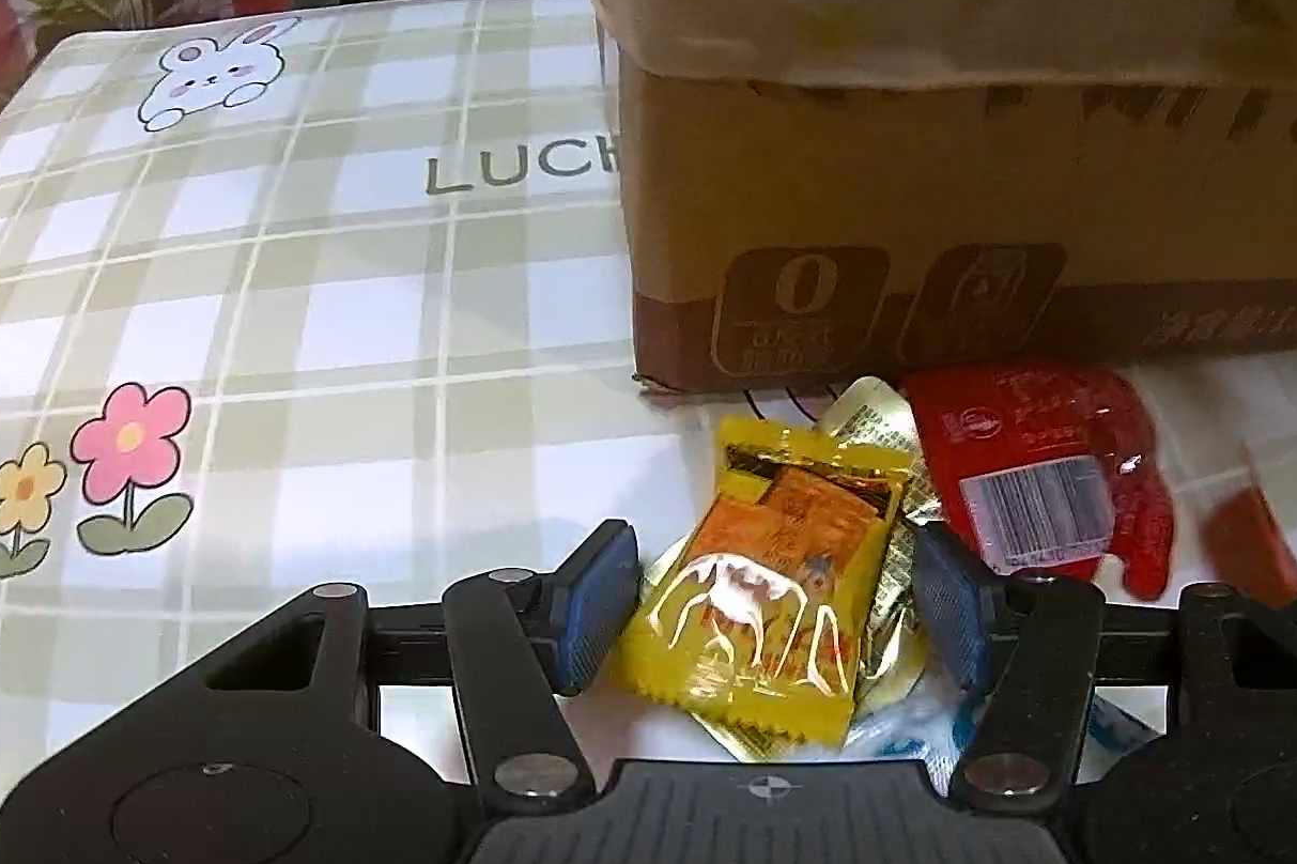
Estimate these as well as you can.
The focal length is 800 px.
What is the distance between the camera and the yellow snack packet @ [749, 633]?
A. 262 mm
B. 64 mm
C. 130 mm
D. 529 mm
C. 130 mm
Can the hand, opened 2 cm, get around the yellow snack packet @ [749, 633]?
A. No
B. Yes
A. No
